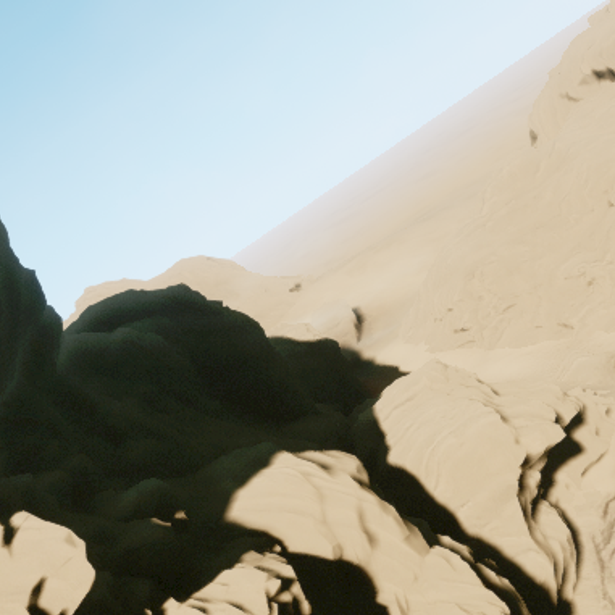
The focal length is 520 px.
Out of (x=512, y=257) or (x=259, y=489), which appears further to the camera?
(x=512, y=257)

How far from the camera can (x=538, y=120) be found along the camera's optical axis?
74.0 m

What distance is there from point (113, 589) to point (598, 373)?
142 ft

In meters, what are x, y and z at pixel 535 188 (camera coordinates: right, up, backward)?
(23.90, 12.23, -57.99)

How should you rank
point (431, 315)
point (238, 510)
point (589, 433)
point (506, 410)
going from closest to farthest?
point (238, 510), point (506, 410), point (589, 433), point (431, 315)

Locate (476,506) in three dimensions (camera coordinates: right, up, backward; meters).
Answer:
(9.58, -11.43, -28.99)

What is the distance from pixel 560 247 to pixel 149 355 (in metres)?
41.8

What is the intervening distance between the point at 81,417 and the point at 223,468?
8679 mm

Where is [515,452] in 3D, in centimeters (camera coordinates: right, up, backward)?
(1144, -818, -2861)

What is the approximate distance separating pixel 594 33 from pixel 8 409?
7441 centimetres

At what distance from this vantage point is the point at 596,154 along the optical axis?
53.6m

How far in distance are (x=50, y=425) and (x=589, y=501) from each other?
3340 cm

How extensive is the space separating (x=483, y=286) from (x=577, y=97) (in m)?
30.4

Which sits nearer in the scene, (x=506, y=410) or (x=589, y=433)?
(x=506, y=410)

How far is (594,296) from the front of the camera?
51.2 metres

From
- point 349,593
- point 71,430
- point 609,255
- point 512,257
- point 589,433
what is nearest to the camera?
point 349,593

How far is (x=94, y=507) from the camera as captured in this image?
1903cm

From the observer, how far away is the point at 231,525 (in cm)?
2018

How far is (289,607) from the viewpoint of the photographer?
607 inches

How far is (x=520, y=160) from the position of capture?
59.4m

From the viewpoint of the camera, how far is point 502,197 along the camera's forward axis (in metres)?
60.2

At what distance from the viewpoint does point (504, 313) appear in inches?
2219

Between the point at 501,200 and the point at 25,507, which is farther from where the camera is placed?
the point at 501,200
